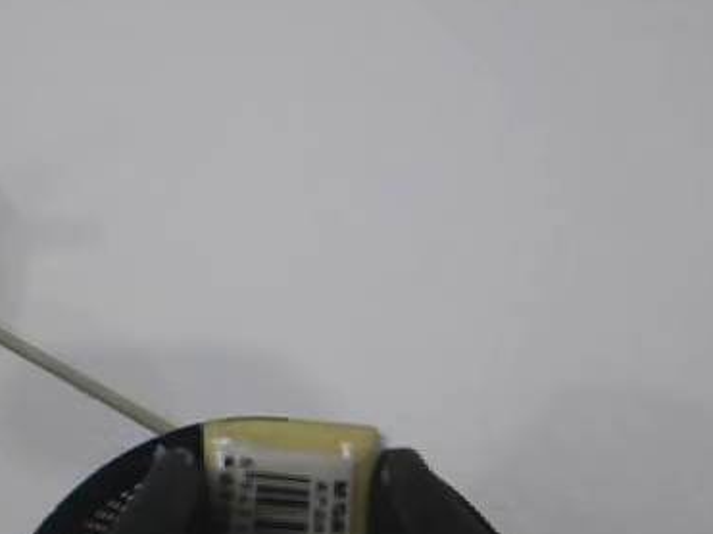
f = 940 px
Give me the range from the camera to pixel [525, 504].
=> Looks like 10.9 in.
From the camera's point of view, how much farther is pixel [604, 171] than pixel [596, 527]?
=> Pixel [604, 171] is farther by 4.5 in.
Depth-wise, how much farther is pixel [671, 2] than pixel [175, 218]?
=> Something like 6.7 in.
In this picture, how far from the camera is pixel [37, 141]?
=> 13.5 in, roughly.
